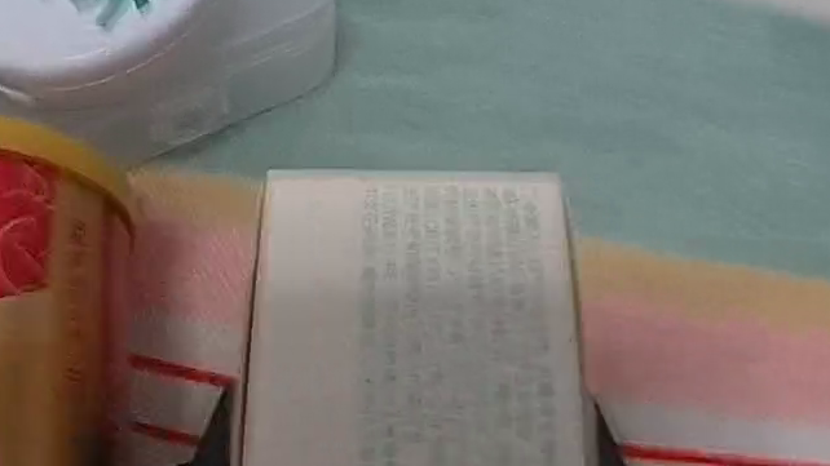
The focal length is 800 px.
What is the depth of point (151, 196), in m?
0.158
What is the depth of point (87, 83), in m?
0.126
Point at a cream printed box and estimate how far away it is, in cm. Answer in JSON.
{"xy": [415, 360], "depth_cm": 9.7}
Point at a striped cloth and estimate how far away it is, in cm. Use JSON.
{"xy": [719, 63], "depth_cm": 18.3}
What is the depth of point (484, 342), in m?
0.098
